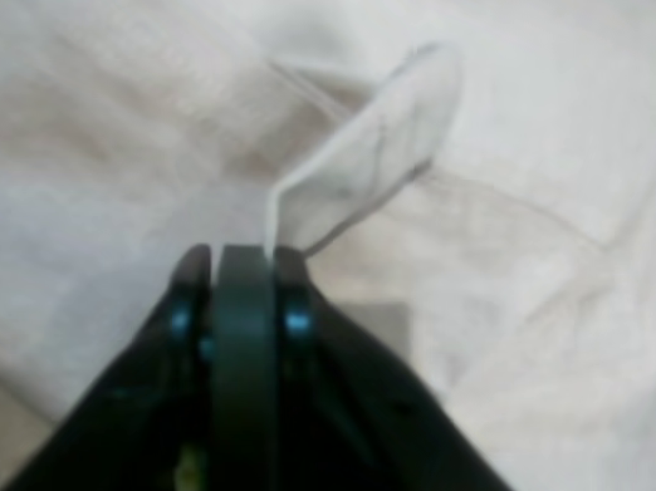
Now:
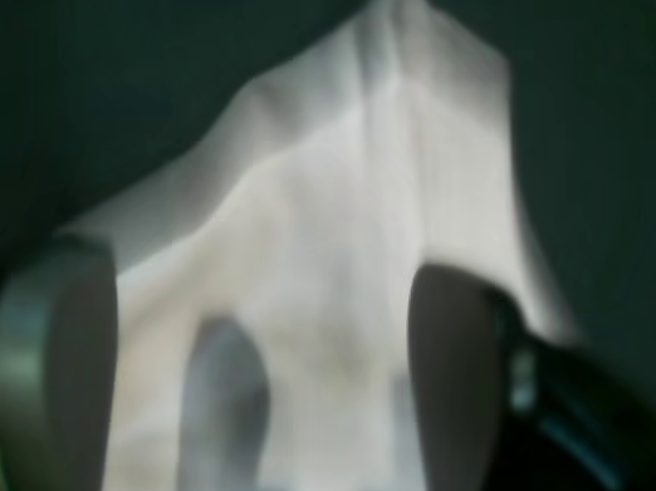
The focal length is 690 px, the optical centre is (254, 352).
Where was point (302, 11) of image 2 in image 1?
out of view
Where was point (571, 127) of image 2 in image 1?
out of view
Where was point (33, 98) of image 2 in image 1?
out of view
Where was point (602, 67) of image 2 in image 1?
out of view
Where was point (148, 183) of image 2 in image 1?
out of view
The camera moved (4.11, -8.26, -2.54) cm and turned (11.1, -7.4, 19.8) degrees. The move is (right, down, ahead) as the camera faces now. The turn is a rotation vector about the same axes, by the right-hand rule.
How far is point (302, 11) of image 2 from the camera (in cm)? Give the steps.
In image 1: out of view, so can't triangulate
Estimated depth: about 17.4 cm
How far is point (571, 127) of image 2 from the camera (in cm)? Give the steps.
In image 1: out of view, so can't triangulate
Estimated depth: about 16.9 cm
